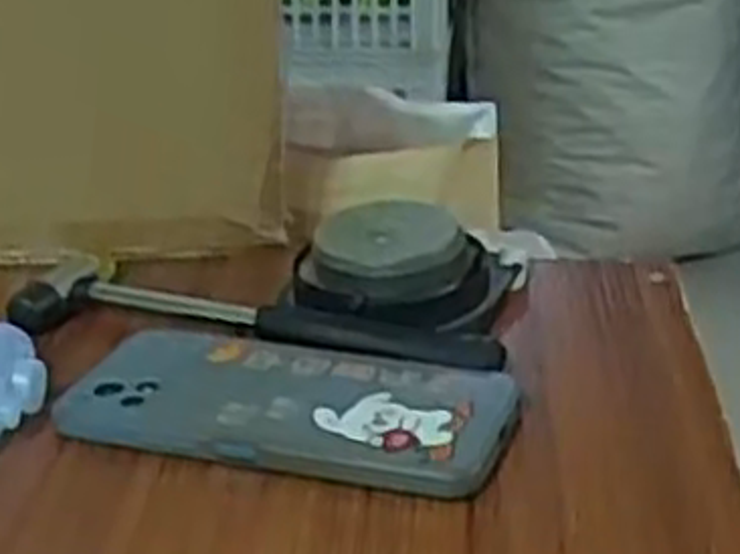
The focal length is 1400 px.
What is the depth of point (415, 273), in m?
0.592
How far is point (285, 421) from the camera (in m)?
0.518
